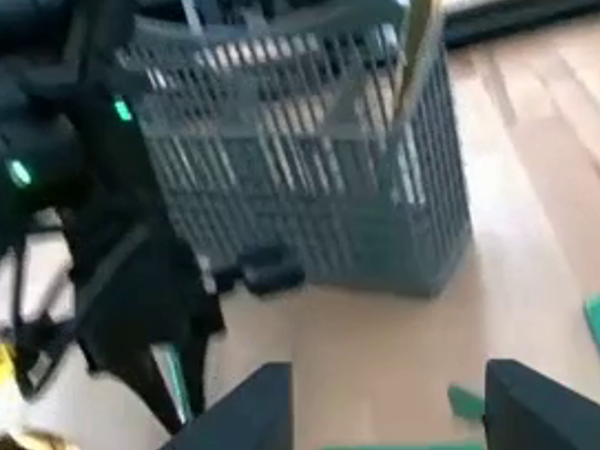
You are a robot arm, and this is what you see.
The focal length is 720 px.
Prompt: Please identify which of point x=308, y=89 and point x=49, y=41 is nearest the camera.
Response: Point x=49, y=41

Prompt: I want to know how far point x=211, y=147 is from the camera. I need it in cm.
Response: 46.9 cm

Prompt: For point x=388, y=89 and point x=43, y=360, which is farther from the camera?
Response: Point x=388, y=89

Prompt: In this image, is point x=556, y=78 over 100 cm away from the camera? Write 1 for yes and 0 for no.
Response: 0

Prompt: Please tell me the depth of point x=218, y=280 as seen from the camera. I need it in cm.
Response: 41.6 cm

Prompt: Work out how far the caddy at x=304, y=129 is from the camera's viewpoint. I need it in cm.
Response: 44.0 cm

